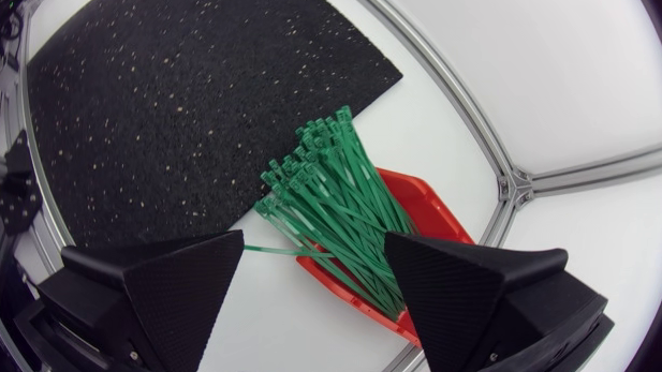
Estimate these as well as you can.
- Is the red box at pixel (427, 213) less than 20 cm away from where the picture was taken?
- nope
- In this picture, how far from the camera is the spot at pixel (268, 129)?
- That's 30.9 cm.
- Does the spot at pixel (135, 235) lie farther from the camera than the spot at pixel (493, 36)?
- nope
- I need to know which is nearer the camera, the spot at pixel (208, 117) or the spot at pixel (348, 75).
- I'd say the spot at pixel (208, 117).
- What's the straight distance from the red box at pixel (427, 213) over to the spot at pixel (295, 38)?
- It comes to 32.3 cm.
